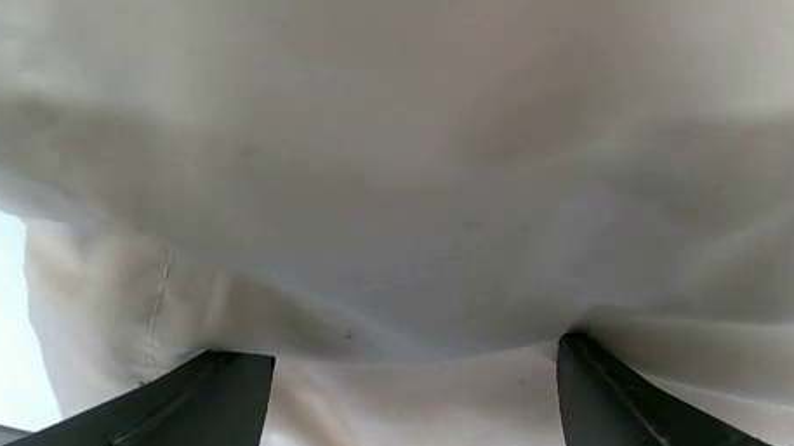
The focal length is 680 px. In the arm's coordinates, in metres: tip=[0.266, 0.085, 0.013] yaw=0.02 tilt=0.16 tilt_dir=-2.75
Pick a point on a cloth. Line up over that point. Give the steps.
Cloth: at (384, 117)
Spot straight below the gripper: (410, 346)
Error right in the image ≈ -0.002 m
Error up in the image ≈ 0.065 m
Image right, in the arm's axes = (cos(yaw), sin(yaw)) = (cos(0.02), sin(0.02)) = (1.000, 0.020)
Image up, in the arm's axes = (-sin(yaw), cos(yaw)) = (-0.020, 1.000)
Move = error right * image right + error up * image up = -0.002 * (1.000, 0.020) + 0.065 * (-0.020, 1.000) = (-0.003, 0.065) m
Target = tip + move = (0.266, 0.085) + (-0.003, 0.065) = (0.263, 0.150) m
Distance to move = sqrt((-0.003)^2 + 0.065^2) = 0.065 m
Lined up to begin with (within 0.02 m)? 0.065 >= 0.02, so no
